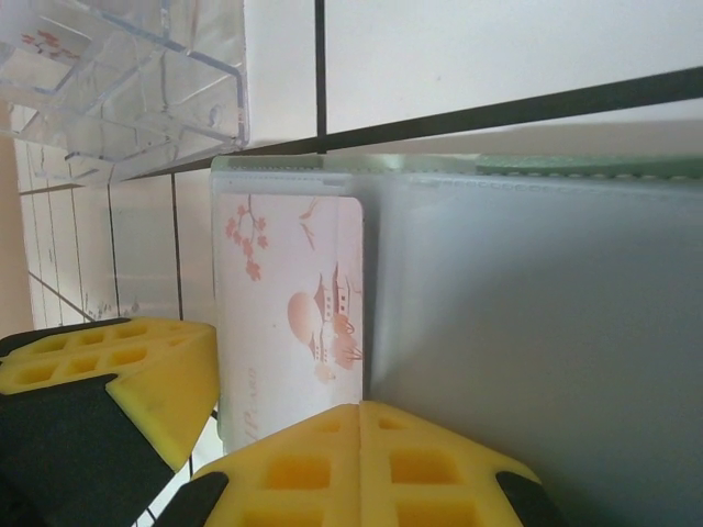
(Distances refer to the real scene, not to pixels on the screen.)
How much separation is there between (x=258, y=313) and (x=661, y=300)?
88 mm

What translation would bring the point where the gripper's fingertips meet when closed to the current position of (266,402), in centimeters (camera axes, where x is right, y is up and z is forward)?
(-2.5, -0.3, 2.6)

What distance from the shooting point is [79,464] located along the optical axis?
0.377 ft

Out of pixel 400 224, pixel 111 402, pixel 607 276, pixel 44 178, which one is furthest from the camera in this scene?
pixel 44 178

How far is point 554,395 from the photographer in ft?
0.231

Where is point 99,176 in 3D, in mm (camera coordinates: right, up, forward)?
(-156, 57, 267)

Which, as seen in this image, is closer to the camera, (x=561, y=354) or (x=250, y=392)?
(x=561, y=354)

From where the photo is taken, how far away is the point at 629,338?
61mm

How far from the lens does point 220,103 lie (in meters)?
0.147

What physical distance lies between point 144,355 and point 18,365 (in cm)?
3.6

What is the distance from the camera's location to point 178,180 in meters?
0.179

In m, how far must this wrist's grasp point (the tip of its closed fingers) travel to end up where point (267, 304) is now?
0.039

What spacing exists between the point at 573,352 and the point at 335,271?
48 mm

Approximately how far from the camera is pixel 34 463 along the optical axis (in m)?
0.110

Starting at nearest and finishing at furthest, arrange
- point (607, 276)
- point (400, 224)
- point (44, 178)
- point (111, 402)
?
point (607, 276) → point (400, 224) → point (111, 402) → point (44, 178)

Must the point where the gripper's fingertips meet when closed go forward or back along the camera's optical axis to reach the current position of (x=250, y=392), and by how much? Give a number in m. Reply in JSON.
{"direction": "forward", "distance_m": 0.032}

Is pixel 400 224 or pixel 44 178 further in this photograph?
pixel 44 178

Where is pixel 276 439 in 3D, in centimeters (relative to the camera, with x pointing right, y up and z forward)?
(-1.3, -2.9, 7.4)

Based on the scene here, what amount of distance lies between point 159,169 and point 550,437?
18.4 cm

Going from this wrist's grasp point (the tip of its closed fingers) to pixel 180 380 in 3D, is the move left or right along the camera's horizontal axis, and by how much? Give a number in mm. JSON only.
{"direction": "left", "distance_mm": 54}

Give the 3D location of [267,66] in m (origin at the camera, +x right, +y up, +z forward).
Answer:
(-0.024, 0.058, 0.125)

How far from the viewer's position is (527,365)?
73mm

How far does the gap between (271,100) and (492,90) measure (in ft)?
0.232

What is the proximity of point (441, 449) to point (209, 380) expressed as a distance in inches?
3.69

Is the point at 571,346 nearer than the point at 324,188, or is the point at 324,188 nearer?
the point at 571,346

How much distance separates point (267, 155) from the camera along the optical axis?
13.0 centimetres

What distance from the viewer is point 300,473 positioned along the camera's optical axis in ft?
0.236
